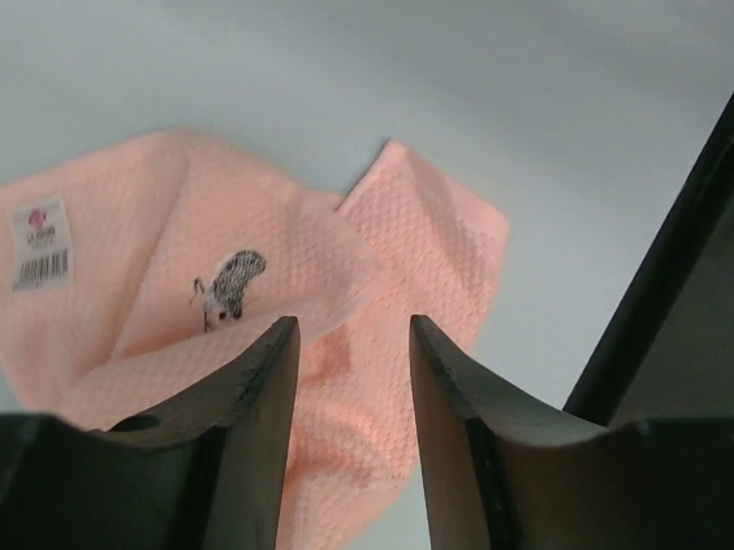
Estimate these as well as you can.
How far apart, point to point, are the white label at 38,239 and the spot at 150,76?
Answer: 10.0 centimeters.
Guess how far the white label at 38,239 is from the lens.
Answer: 24.2 centimeters.
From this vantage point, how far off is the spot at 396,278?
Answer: 26.6 centimeters.
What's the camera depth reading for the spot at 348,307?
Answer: 26.4 centimeters.
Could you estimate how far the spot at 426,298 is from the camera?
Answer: 26.8 centimeters.
